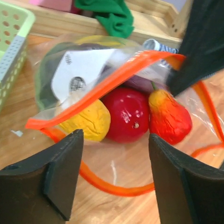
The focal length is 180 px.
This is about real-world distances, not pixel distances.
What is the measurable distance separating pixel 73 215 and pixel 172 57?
0.19 metres

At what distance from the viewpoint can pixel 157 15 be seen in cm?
61.4

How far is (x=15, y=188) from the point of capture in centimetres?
5.2

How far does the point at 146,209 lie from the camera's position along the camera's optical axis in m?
0.23

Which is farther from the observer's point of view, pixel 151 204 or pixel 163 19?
pixel 163 19

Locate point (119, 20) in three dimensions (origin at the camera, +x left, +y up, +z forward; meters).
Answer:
(-0.016, 0.185, 0.367)

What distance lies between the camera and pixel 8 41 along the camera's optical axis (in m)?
0.30

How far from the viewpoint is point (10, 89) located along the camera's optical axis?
0.26 meters

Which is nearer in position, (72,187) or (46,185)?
(46,185)

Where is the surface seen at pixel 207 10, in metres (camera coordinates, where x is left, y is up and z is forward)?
(-0.060, 0.063, 0.112)

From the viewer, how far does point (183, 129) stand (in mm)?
222

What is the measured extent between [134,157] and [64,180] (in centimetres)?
19.0

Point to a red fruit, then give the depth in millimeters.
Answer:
[125, 114], 219 millimeters

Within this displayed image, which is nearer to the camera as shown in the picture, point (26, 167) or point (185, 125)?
point (26, 167)

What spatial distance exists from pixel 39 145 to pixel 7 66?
104mm

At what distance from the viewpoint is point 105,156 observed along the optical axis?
0.853 feet

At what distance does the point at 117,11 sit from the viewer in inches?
14.59

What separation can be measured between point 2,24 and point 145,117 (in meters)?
0.25

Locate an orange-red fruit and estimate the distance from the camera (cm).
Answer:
(168, 117), 22.3 cm
